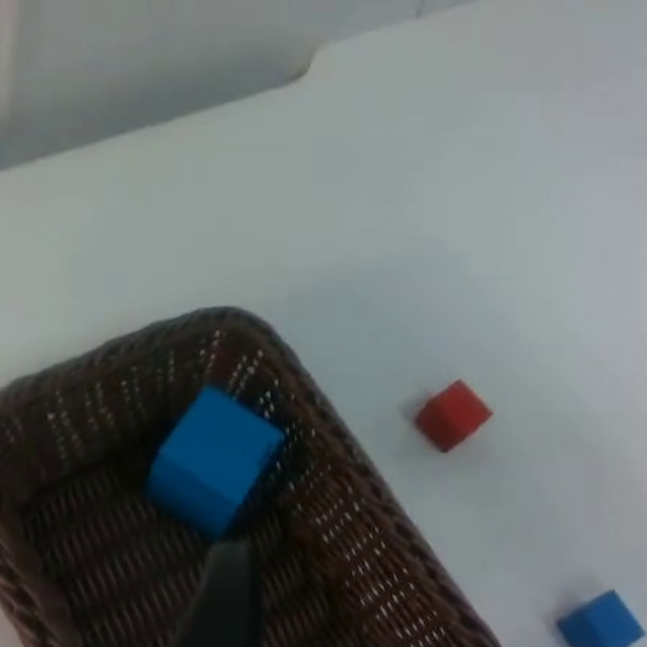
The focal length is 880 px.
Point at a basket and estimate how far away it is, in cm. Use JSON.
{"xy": [10, 430], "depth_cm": 42.3}
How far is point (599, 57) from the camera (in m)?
0.79
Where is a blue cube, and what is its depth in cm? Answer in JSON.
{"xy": [215, 460], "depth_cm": 43.3}
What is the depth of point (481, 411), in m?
0.53
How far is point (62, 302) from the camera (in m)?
0.55
